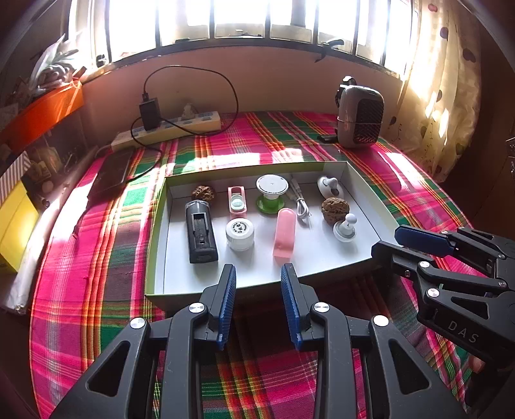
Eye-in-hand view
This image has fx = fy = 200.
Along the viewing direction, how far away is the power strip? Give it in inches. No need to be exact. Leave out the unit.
14

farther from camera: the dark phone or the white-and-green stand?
dark phone

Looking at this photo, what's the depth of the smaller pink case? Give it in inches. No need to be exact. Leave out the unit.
8

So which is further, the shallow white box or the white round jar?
shallow white box

